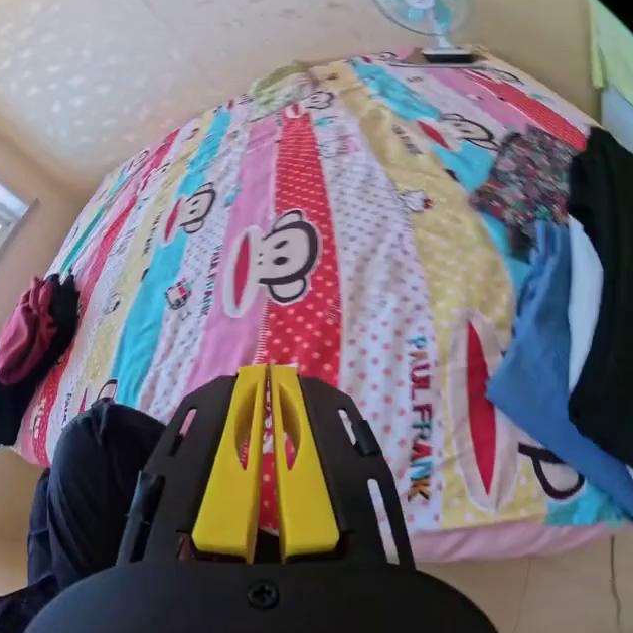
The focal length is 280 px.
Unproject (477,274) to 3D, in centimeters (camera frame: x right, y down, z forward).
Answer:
(20.7, -6.1, 34.2)

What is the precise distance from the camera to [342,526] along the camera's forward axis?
0.181 feet

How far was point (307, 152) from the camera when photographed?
0.625 m

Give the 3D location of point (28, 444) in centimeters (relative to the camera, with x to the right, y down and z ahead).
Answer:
(-74.3, 29.5, 42.6)

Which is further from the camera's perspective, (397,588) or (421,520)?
(421,520)

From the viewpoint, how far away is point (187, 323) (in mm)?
452

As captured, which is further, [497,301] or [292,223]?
[292,223]

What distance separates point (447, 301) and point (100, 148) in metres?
2.015

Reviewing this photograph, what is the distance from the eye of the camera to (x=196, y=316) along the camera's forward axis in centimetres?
45.5

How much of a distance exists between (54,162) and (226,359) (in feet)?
6.945

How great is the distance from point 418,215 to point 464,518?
1.302 feet

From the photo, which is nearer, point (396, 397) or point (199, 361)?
point (396, 397)

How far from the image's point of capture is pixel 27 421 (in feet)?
1.530

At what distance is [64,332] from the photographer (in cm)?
55.9

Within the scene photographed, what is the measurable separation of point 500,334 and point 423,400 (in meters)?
0.125

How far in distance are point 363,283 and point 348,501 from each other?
0.341 m

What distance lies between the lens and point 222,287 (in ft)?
1.539

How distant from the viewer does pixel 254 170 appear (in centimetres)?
67.1

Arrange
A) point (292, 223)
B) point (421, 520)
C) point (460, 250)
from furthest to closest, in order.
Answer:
point (292, 223) > point (460, 250) > point (421, 520)

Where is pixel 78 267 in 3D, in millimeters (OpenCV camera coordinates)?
(-842, -229, 800)

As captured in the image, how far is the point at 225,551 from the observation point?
0.045 metres

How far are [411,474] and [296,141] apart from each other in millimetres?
766

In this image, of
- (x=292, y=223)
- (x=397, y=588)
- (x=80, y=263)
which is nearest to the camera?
(x=397, y=588)
